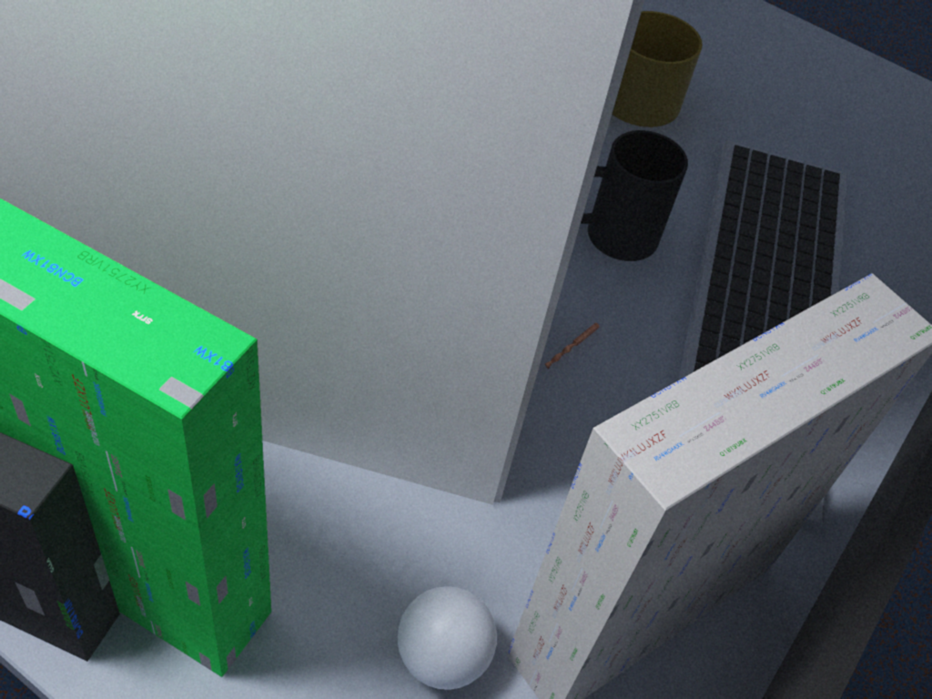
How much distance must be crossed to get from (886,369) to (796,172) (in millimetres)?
562

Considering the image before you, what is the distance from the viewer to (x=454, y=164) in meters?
0.57

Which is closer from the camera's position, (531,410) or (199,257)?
(199,257)

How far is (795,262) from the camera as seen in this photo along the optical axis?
1004 millimetres

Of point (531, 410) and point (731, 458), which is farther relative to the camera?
point (531, 410)

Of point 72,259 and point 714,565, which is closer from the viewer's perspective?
point 72,259

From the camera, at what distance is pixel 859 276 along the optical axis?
1.03 metres

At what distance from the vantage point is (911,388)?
37.23 inches

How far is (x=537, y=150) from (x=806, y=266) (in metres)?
0.54

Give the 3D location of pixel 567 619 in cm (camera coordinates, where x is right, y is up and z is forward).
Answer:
(6.1, -16.2, 63.8)

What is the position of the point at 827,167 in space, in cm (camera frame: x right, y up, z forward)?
(37.5, 18.8, 110.1)

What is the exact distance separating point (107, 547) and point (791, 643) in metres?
0.48

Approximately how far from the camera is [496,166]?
563 mm

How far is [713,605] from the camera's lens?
777 millimetres

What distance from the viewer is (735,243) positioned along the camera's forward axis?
39.90 inches

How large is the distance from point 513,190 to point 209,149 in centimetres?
17.7

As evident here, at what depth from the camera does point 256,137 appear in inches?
23.23
